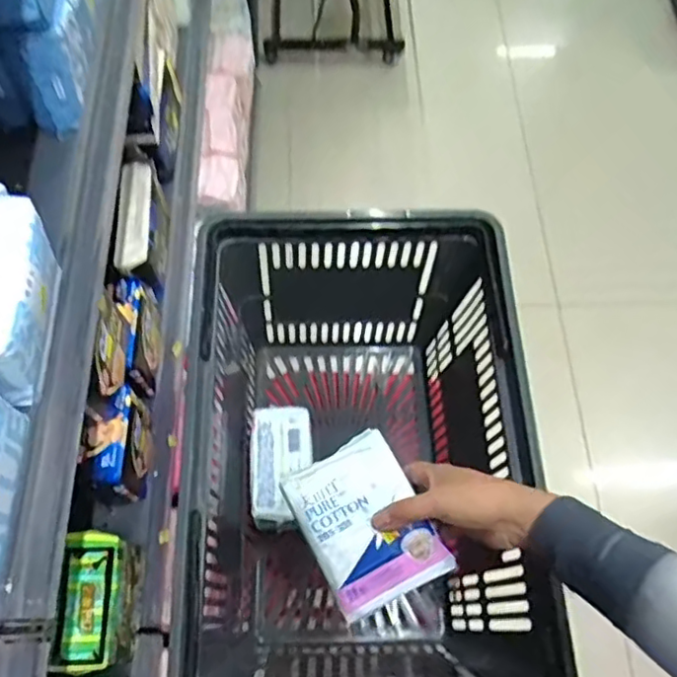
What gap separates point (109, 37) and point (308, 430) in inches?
17.69

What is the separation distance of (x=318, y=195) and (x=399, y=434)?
0.896 m

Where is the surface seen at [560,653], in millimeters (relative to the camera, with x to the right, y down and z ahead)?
(172, 246, 501)

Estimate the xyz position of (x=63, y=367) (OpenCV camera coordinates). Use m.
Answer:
(-0.201, 0.021, 0.450)

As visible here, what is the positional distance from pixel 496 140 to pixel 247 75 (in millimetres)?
691

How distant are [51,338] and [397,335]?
19.76 inches

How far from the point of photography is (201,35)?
3.572 ft

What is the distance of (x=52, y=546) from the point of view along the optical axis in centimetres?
41.8

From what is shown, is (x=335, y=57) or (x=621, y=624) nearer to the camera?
(x=621, y=624)

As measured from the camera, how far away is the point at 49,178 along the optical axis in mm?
514

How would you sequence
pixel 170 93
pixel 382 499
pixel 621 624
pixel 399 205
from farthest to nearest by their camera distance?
pixel 399 205 > pixel 170 93 > pixel 382 499 > pixel 621 624

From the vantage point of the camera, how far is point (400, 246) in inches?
27.70

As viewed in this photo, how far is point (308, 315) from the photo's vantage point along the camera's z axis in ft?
2.659

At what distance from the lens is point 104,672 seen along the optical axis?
1.847 feet

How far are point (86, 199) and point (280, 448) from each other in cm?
34.7

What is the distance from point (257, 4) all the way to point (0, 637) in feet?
5.605

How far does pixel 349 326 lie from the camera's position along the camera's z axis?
0.829m

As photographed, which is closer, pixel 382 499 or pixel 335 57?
pixel 382 499

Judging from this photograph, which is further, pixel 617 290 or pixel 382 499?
pixel 617 290

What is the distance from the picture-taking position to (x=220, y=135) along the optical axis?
110.8 cm

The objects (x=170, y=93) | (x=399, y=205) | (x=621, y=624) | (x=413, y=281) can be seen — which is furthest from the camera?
(x=399, y=205)

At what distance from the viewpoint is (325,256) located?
2.335 feet

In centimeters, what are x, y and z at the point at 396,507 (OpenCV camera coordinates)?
(4.6, 13.6, 51.0)
